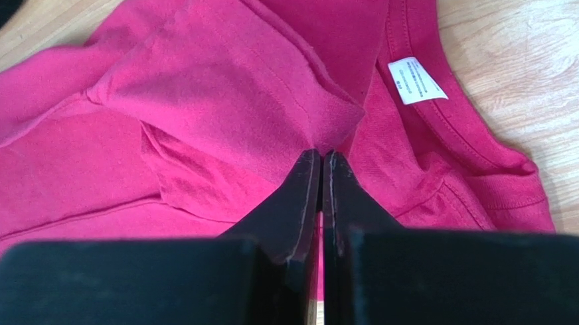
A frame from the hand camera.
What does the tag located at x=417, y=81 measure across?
1.9 cm.

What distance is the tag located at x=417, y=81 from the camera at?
23.1 cm.

